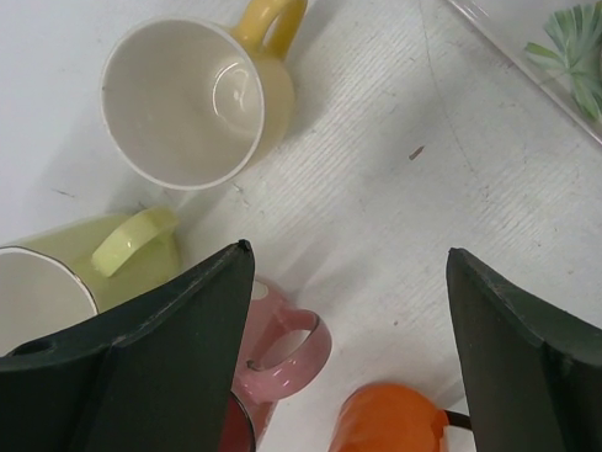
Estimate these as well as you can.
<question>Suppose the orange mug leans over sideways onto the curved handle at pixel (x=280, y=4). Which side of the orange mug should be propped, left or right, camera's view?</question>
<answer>left</answer>
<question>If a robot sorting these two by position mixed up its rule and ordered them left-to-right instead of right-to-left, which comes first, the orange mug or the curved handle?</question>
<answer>the curved handle</answer>
